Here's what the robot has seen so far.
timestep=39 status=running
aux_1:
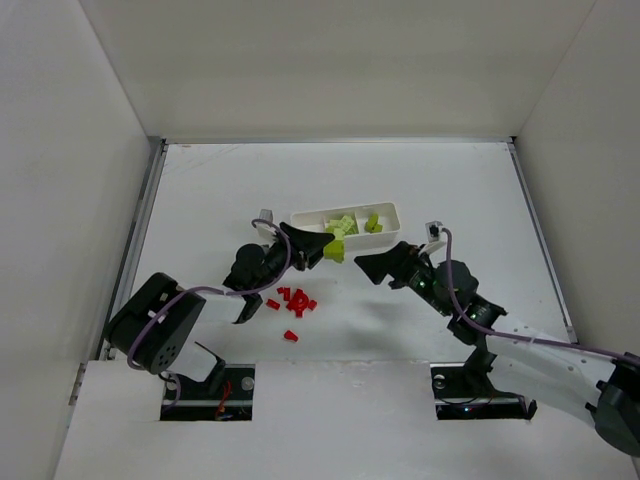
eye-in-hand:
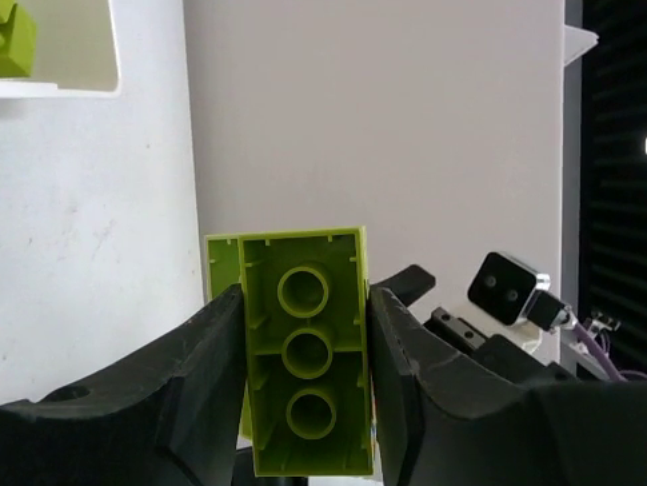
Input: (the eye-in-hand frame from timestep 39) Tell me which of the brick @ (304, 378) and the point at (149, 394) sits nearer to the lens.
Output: the point at (149, 394)
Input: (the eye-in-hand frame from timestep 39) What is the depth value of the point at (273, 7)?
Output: 73.6 cm
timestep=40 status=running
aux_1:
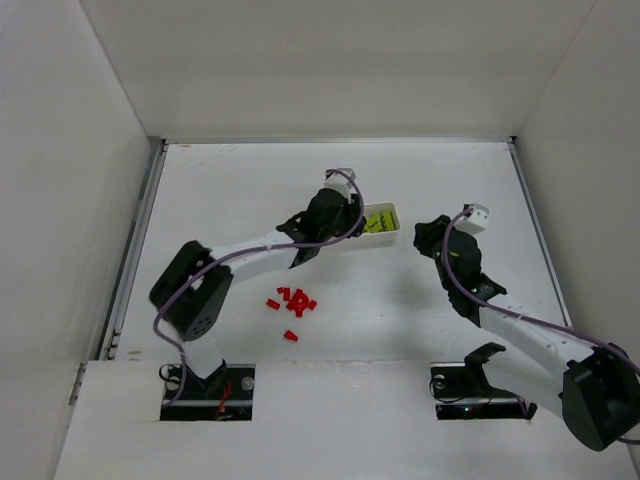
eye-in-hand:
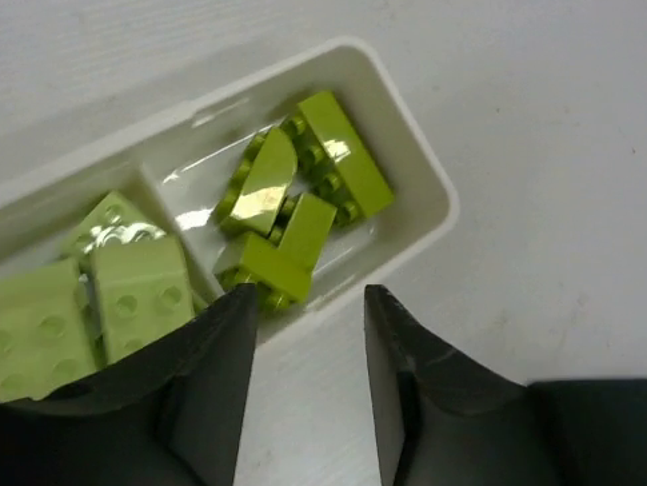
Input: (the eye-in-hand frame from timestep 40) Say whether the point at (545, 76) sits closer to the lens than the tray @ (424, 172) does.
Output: no
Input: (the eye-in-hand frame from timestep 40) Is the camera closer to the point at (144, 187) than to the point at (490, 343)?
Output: yes
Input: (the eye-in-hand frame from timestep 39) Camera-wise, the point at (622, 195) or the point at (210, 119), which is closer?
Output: the point at (210, 119)
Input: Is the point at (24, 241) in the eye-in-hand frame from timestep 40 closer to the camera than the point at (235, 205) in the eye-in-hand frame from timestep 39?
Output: yes
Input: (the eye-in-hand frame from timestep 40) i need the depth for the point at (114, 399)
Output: 7.1 cm
